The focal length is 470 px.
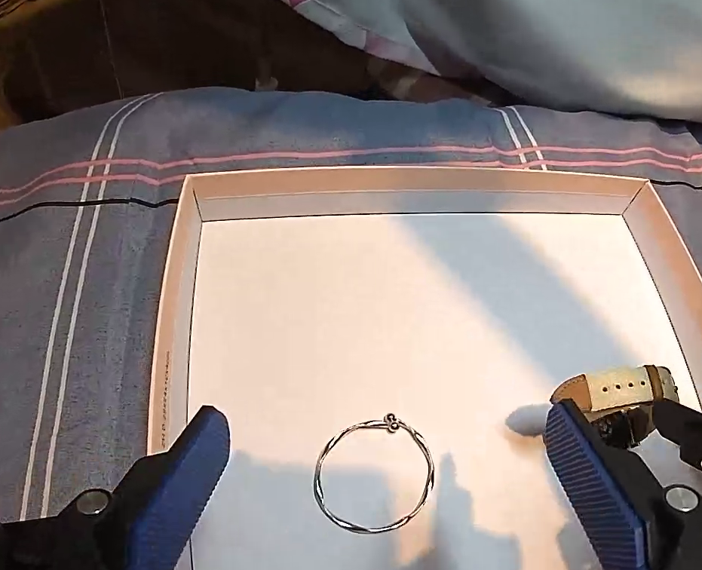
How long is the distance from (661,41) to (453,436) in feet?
1.150

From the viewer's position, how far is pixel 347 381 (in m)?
0.214

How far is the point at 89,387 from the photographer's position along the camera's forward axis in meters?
0.206

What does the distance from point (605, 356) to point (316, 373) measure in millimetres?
158

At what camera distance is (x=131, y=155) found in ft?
0.928

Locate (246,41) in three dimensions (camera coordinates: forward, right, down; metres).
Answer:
(0.866, -0.230, -0.510)

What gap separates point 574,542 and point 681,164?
0.326m

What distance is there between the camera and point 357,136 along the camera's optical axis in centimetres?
30.6

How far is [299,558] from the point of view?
169 mm

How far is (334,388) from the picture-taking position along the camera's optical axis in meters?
0.212

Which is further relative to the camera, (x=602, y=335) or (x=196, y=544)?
(x=602, y=335)

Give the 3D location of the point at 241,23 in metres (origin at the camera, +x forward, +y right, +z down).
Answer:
(0.833, -0.236, -0.538)

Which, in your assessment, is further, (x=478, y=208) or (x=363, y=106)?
(x=363, y=106)

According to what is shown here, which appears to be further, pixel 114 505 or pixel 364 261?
pixel 364 261

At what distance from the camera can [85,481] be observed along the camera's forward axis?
0.180 m

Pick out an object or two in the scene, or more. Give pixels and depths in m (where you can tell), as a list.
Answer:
- shallow white tray (411, 185): 0.254 m
- watch (618, 384): 0.161 m
- thin silver bangle (375, 473)

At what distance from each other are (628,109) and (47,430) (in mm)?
492

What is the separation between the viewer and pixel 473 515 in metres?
0.182
